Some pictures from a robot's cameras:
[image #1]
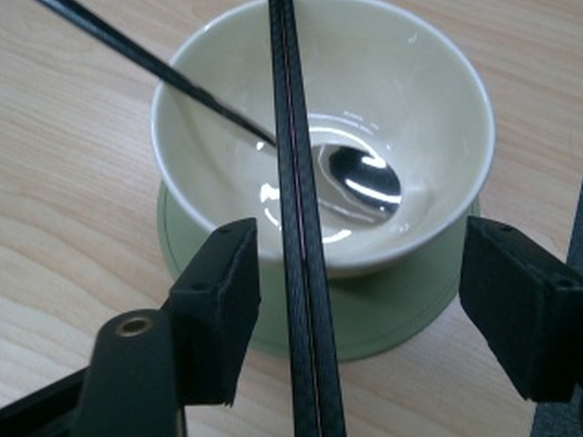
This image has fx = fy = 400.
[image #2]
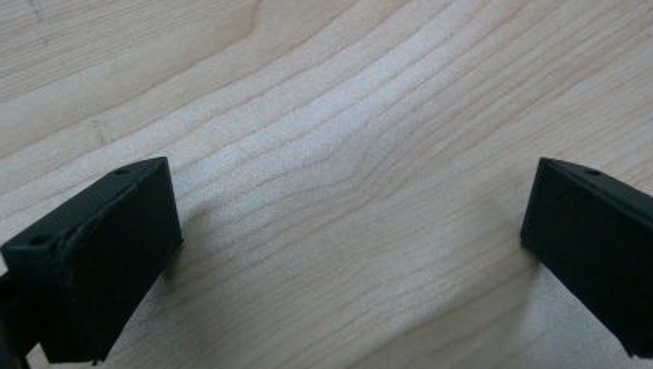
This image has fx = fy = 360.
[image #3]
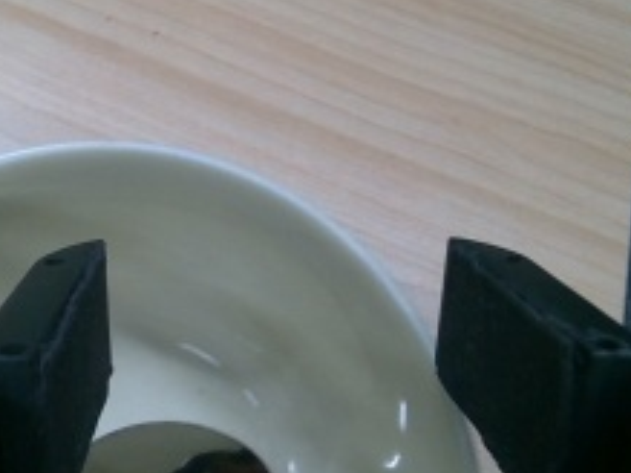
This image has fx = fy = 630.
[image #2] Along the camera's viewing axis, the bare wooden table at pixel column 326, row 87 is 11.7 centimetres out.
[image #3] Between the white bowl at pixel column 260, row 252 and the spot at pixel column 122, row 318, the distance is 4.2 centimetres.
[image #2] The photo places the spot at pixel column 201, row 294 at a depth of 9.4 centimetres.
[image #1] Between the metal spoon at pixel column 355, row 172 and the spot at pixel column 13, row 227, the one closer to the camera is the metal spoon at pixel column 355, row 172.
